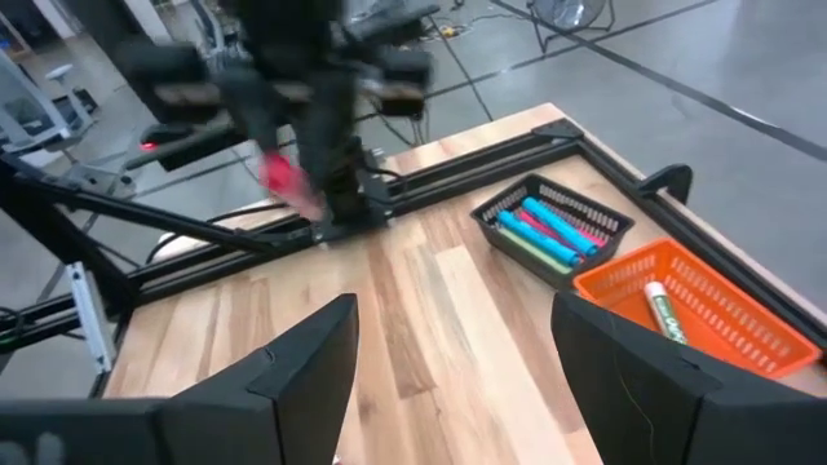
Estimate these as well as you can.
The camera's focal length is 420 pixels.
Stitching this image onto the left end of a panorama, would the light blue marker at column 566, row 231 sit nearer the stitch line than the far edge?
Yes

If the green marker at column 655, row 291 were knocked straight sideways toward the closer of the photo's left and right edges, which edge would it head for, right or left?
Right

